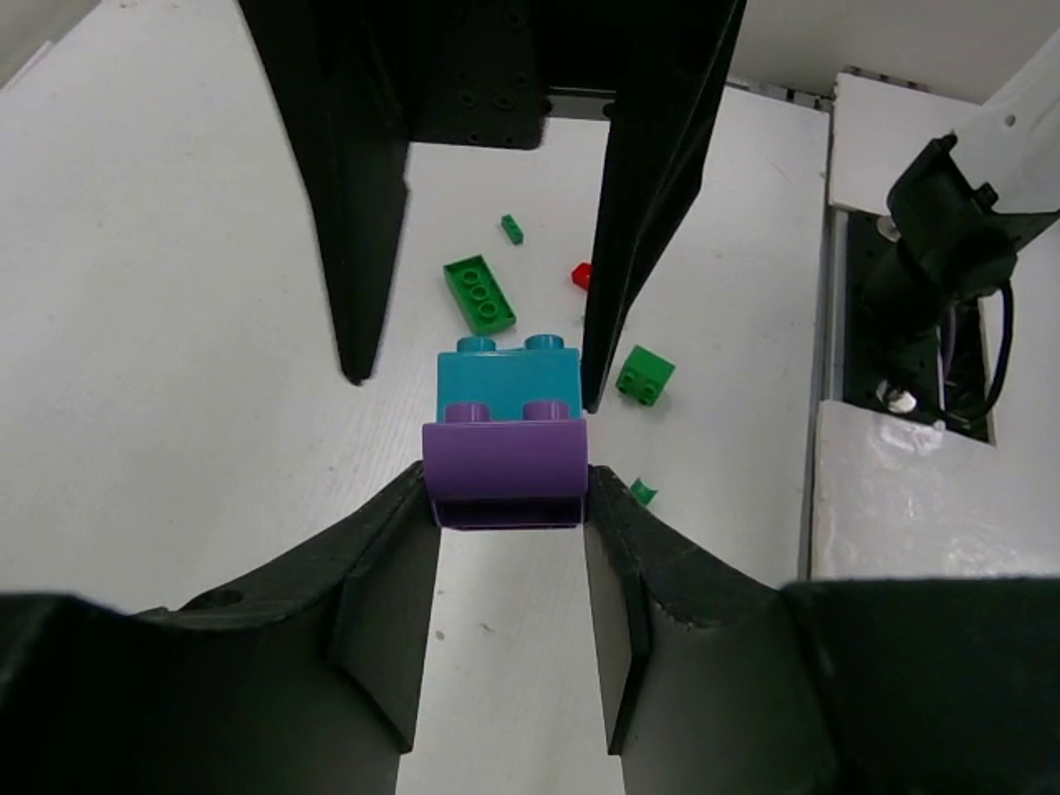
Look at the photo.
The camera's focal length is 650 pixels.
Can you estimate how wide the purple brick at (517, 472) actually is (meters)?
approximately 0.031 meters
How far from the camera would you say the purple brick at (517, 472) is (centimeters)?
approximately 12.6 centimeters
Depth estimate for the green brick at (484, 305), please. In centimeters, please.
approximately 47.4 centimeters
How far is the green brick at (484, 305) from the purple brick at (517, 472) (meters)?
approximately 0.360 meters
